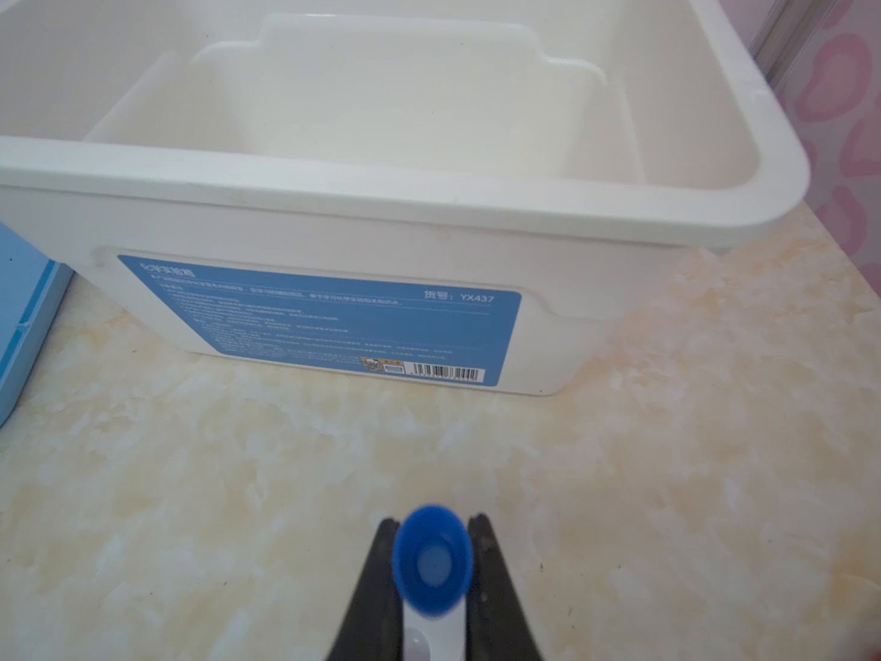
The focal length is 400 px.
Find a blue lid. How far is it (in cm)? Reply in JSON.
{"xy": [430, 546], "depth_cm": 7.6}
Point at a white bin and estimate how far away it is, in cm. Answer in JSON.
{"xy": [478, 99], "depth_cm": 30.8}
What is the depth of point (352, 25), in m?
0.284
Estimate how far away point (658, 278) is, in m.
0.143
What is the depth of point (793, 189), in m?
0.111
